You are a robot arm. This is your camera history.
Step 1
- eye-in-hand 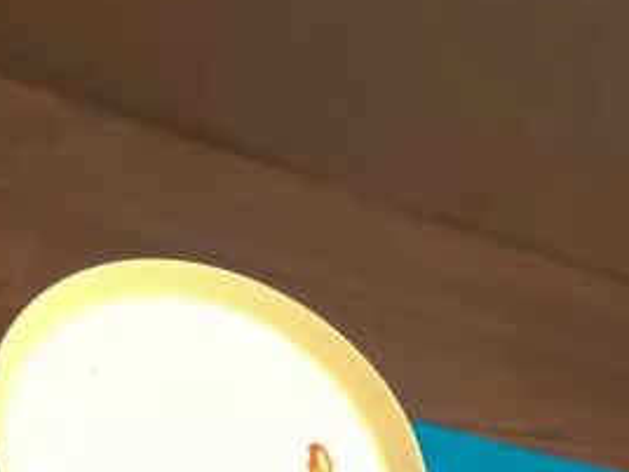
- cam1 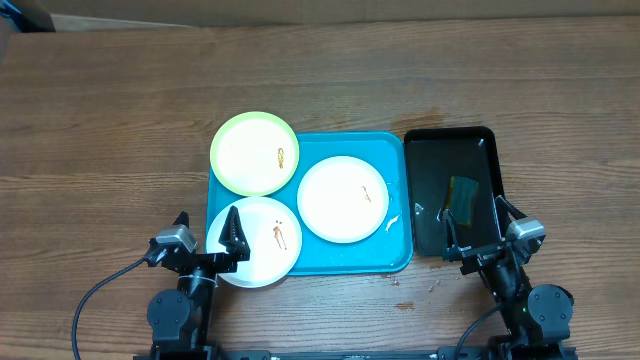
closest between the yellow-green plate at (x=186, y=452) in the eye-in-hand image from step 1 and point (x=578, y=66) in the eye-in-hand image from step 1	the yellow-green plate at (x=186, y=452) in the eye-in-hand image from step 1
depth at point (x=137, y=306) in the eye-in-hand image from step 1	34.4 cm
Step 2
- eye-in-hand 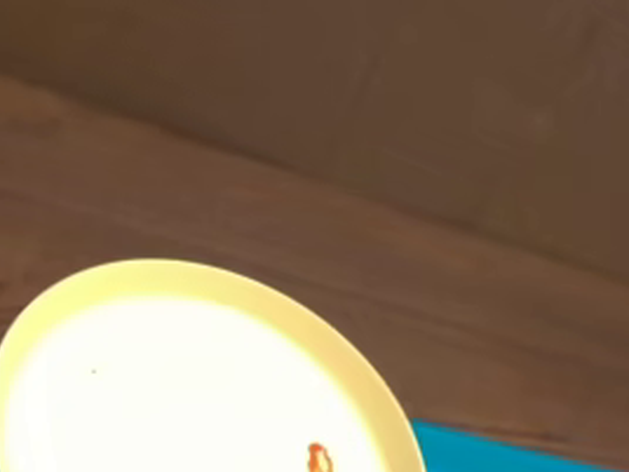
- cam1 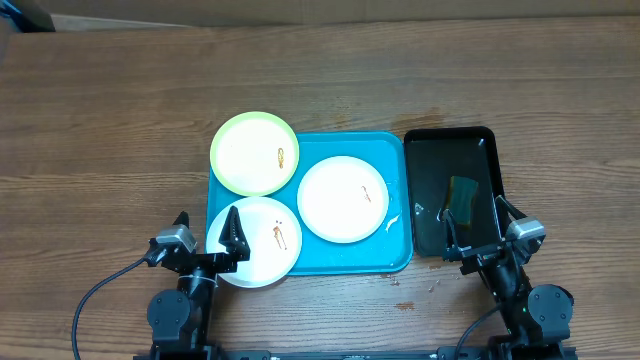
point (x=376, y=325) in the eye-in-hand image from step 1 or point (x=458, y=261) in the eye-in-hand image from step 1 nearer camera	point (x=376, y=325) in the eye-in-hand image from step 1
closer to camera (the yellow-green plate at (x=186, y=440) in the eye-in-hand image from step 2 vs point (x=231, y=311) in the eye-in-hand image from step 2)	the yellow-green plate at (x=186, y=440) in the eye-in-hand image from step 2
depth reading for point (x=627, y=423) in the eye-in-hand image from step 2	50.9 cm
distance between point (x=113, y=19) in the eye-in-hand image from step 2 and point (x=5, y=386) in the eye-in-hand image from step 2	36.2 cm
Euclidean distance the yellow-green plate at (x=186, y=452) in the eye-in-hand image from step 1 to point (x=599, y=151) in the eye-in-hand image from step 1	47.7 cm
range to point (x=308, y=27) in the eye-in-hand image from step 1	57.5 cm
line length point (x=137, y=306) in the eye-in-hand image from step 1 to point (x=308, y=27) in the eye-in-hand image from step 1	30.8 cm
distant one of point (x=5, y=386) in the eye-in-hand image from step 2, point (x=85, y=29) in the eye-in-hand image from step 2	point (x=85, y=29) in the eye-in-hand image from step 2
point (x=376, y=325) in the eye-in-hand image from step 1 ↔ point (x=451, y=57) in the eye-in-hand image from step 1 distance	23.4 cm
